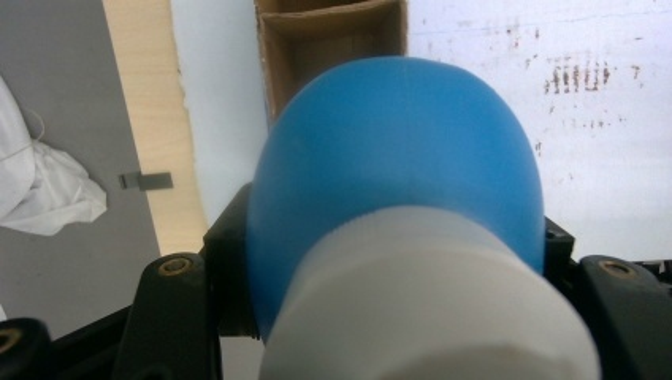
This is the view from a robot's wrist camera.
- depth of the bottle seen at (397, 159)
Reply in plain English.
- About 7.7 cm from the camera.
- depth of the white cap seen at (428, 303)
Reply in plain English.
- About 5.2 cm from the camera.
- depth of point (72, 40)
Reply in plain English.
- About 102.2 cm from the camera.
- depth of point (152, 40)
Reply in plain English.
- About 39.6 cm from the camera.
